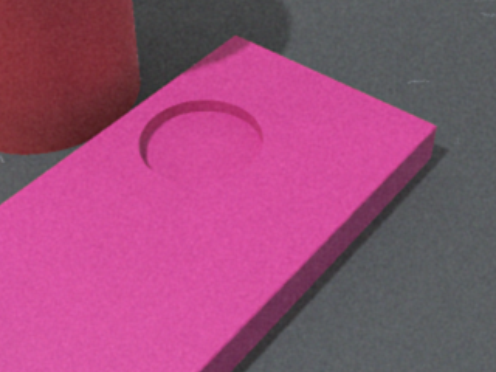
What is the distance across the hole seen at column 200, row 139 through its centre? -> 5 centimetres.
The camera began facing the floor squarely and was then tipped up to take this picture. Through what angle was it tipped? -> 44 degrees.
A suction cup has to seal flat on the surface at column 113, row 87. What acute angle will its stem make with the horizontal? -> 3 degrees.
